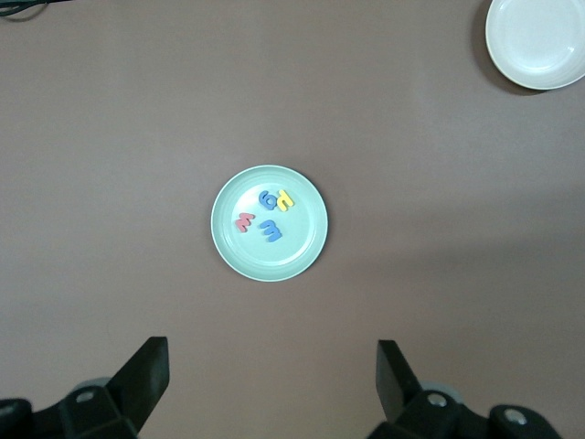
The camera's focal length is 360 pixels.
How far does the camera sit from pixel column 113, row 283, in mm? That's 647 millimetres.
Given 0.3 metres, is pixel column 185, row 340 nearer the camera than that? no
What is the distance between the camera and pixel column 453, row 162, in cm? Depth: 61.4 centimetres.
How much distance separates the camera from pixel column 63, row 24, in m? Pixel column 63, row 24 sits about 0.611 metres away.
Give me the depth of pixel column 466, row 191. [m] I'd say 0.618 metres.
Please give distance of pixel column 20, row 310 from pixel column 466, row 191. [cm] It's about 84.2 centimetres.
